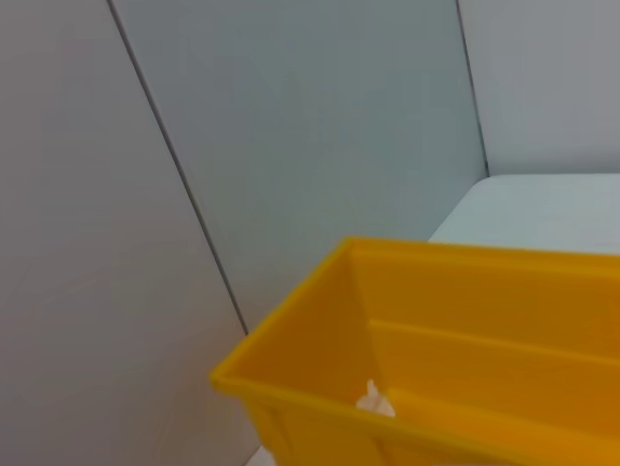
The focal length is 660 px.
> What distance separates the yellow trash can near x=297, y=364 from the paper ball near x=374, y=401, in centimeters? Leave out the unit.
8.3
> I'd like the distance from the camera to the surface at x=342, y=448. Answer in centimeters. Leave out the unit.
31.3
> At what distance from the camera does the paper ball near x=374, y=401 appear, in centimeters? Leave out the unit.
44.0
